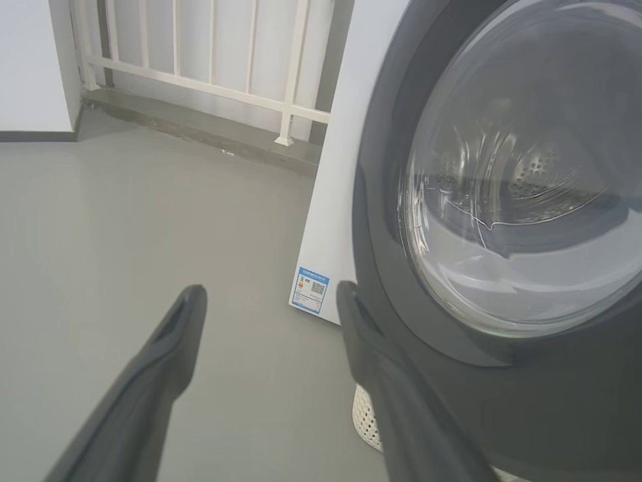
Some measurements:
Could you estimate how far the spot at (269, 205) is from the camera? 113.9 cm.
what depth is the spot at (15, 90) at 99.3 cm.
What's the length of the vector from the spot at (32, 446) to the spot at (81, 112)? 143.5 cm.
